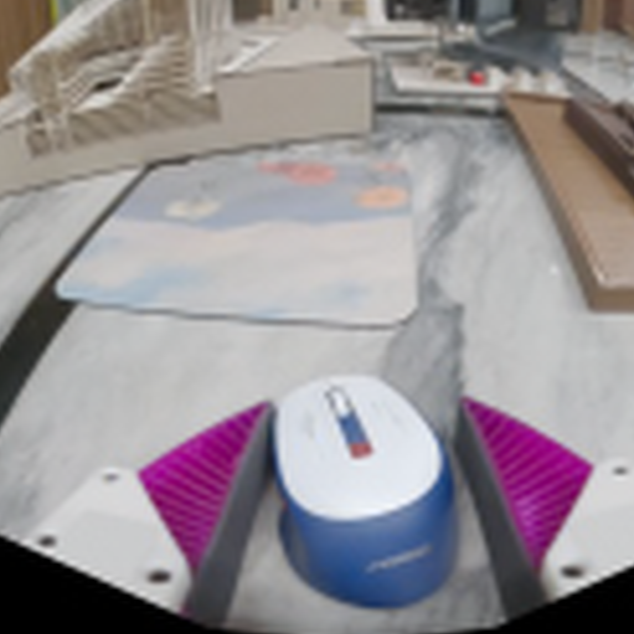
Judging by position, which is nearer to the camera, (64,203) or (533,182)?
(533,182)

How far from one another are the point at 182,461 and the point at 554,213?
32.9 centimetres

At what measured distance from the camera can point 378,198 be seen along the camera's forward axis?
1.181 ft

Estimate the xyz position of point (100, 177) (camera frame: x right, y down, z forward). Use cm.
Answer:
(-24.0, -14.1, 43.6)

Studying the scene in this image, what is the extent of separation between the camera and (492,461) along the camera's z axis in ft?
0.381

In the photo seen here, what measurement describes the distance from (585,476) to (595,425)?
11.9 centimetres

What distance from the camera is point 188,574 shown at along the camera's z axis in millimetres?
77

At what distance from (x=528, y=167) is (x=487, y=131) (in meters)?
0.104

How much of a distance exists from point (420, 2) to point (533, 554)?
29.48 inches

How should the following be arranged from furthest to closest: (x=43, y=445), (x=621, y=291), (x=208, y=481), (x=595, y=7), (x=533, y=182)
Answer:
1. (x=595, y=7)
2. (x=533, y=182)
3. (x=621, y=291)
4. (x=43, y=445)
5. (x=208, y=481)

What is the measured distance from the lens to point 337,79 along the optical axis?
1.365 feet

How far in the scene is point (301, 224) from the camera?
1.111 feet

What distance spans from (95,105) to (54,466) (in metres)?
0.370

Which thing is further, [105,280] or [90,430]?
[105,280]

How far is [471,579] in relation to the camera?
0.149 m

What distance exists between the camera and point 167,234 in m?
0.339

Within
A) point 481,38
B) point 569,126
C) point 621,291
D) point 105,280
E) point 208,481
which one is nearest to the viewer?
point 208,481

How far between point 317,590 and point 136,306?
20.7 cm

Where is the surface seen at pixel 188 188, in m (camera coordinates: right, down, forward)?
(-0.122, -0.116, 0.397)

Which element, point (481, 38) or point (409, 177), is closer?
point (409, 177)

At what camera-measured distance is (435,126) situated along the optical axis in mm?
481

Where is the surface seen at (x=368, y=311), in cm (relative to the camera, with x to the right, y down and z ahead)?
(3.0, -0.3, 26.5)

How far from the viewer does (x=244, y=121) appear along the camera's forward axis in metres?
0.432
